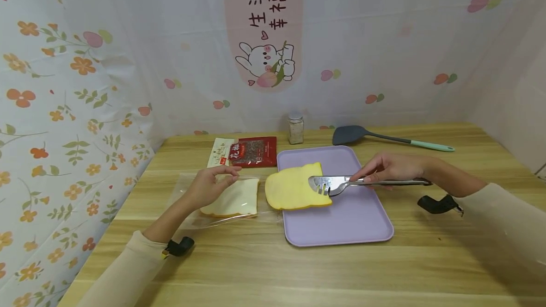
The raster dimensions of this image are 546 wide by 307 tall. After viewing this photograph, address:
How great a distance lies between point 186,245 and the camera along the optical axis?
0.42 metres

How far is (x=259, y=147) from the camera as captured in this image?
0.66 m

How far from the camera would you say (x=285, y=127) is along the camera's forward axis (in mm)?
719

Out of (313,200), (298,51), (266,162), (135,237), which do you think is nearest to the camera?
(135,237)

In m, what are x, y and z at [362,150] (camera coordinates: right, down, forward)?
(0.249, -0.010, 0.616)

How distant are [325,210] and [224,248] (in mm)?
234

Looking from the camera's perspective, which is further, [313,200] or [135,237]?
[313,200]

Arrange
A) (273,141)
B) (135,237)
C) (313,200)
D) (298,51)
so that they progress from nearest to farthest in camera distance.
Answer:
(135,237), (313,200), (298,51), (273,141)

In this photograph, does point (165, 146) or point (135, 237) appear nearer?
point (135, 237)

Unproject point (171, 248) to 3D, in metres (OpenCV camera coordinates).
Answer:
(-0.193, 0.200, 0.408)

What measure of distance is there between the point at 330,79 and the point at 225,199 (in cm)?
43.7

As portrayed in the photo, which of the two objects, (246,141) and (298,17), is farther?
(246,141)

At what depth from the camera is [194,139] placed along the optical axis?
2.411ft

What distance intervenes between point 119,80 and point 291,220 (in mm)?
533

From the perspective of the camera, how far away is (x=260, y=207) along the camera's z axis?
19.83 inches

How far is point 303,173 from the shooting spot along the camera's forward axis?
1.653 feet

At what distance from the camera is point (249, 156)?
0.64 metres

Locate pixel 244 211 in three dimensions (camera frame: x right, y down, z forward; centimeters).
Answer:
(-6.5, 14.6, 49.4)

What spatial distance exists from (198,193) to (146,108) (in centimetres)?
34.2

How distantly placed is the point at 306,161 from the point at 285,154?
65mm

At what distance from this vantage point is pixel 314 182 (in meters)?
0.49

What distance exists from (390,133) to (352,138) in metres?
0.11

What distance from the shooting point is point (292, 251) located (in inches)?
16.98
